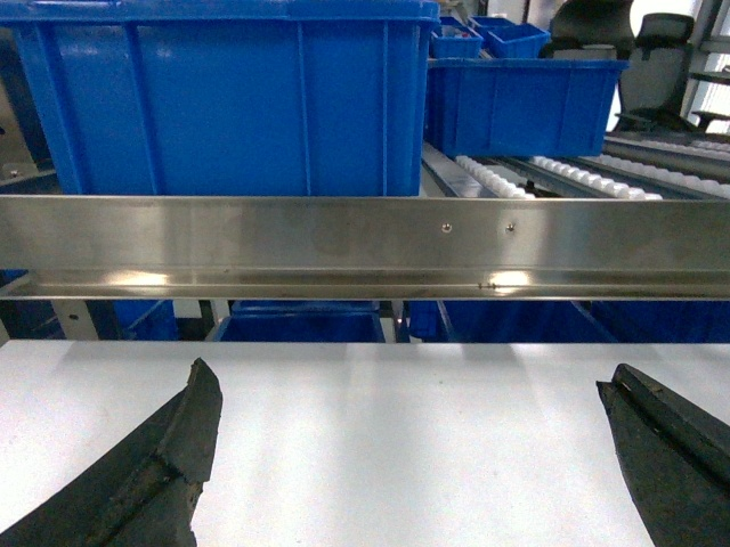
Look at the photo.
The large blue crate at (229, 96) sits 374 millimetres from the camera.
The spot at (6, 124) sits 475 millimetres from the camera.
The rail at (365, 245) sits 417 millimetres from the camera.
